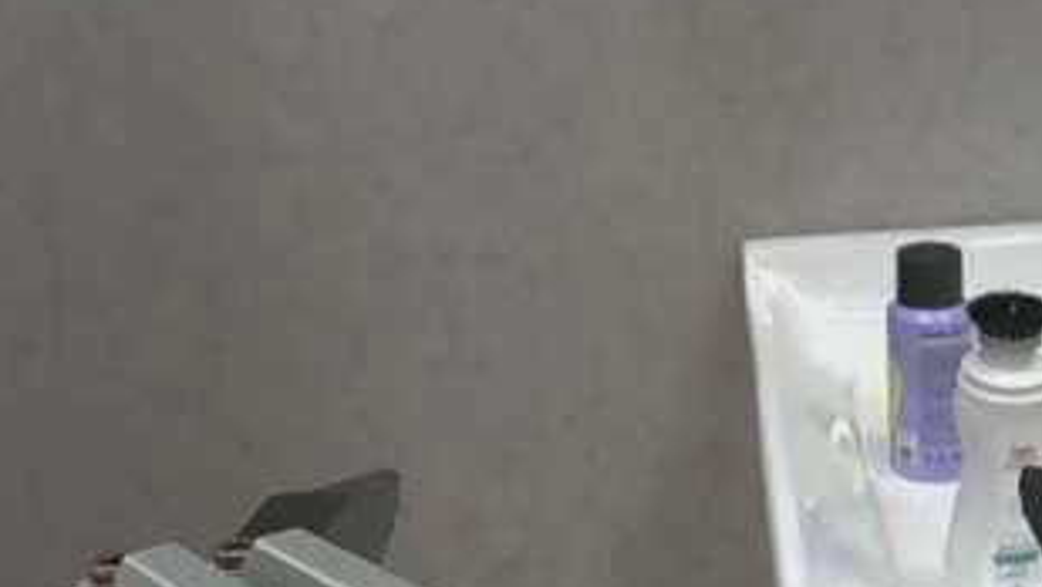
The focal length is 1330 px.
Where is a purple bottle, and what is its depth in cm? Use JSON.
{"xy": [925, 322], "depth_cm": 67.4}
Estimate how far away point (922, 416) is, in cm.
68.9
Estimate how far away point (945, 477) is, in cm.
69.7
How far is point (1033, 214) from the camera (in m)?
0.880
